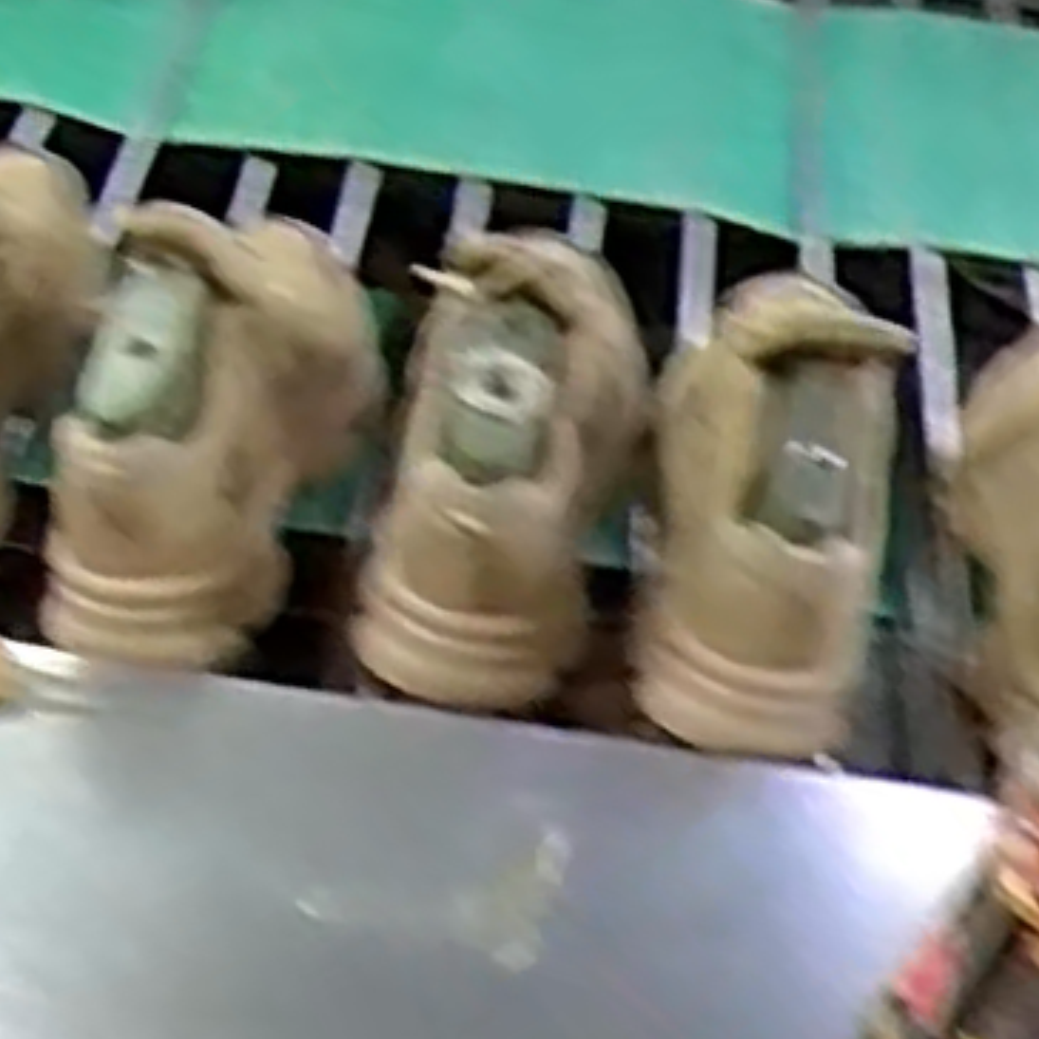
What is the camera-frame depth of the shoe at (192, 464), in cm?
83.1
